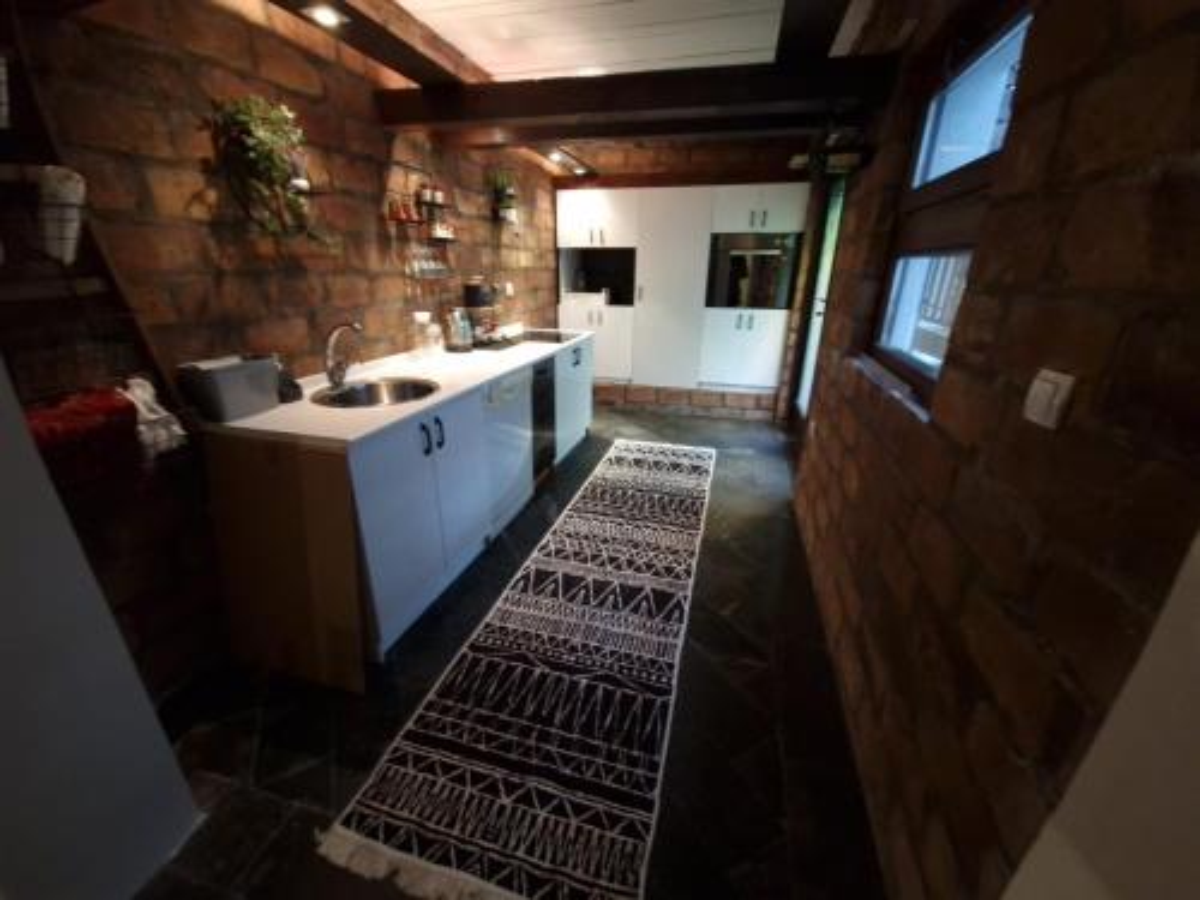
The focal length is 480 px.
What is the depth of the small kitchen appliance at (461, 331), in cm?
303.9
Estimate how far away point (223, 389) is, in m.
1.623
